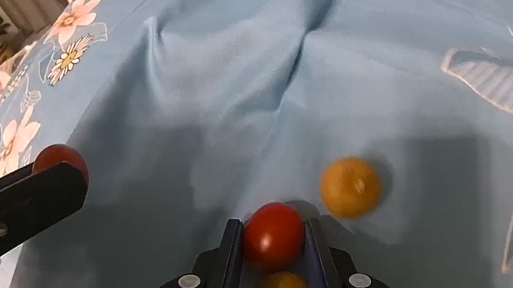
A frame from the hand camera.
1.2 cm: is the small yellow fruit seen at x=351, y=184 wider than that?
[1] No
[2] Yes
2
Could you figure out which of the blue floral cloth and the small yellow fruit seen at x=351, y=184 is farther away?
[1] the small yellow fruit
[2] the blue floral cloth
2
